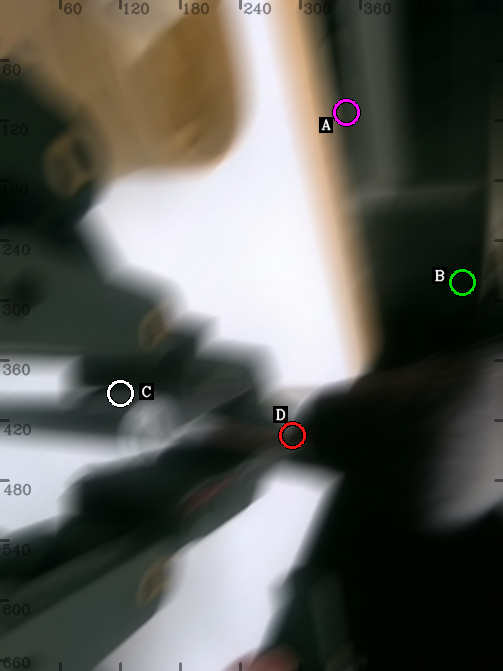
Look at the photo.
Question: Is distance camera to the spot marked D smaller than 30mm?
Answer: no

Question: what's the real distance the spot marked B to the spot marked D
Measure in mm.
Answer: Going straight from the spot marked B to the spot marked D covers 2403mm.

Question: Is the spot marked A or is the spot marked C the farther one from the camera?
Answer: Given the spot marked A and the spot marked C, the farther one from the lens is the spot marked A.

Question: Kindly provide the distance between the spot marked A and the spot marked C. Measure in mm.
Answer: Measured point to point, the spot marked A and the spot marked C are 2205mm apart.

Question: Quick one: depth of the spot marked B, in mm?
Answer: The spot marked B sits 2244mm from the camera.

